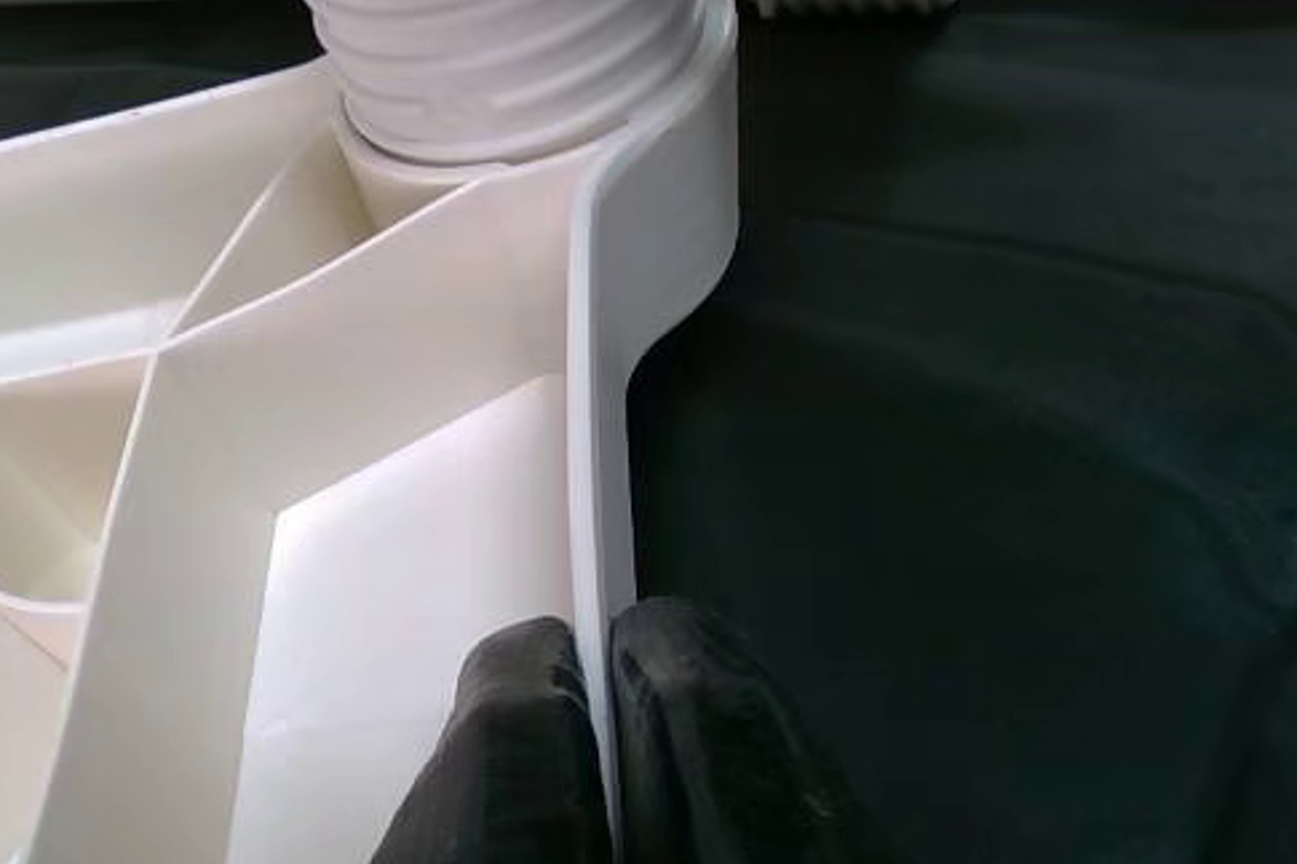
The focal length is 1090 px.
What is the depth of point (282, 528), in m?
0.17
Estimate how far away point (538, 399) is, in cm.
16.1
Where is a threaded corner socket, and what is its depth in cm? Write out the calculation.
Pixel: (501, 44)
Edges: (332, 66), (680, 66)
Size in pixels = 680 - 332 = 348 px
True size: about 4.6 cm
Depth = focal length * true size / size in pixels = 1090 * 4.6 / 348 = 14.4 cm
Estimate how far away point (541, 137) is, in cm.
13.7
